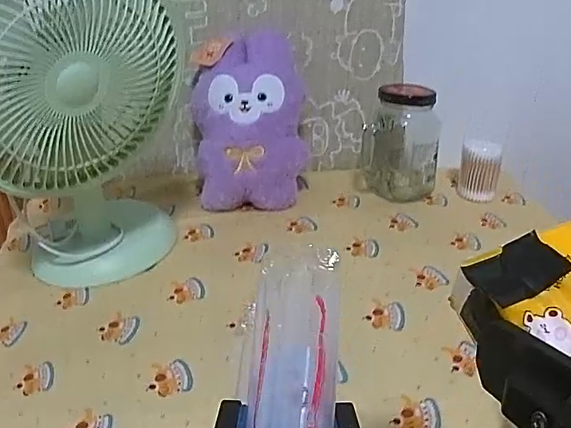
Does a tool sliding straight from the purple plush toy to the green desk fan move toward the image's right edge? No.
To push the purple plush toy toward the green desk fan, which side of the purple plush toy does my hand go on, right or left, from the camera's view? Right.
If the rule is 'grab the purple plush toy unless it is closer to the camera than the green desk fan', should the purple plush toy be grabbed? Yes.
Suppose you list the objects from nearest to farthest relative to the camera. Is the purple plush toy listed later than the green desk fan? Yes.
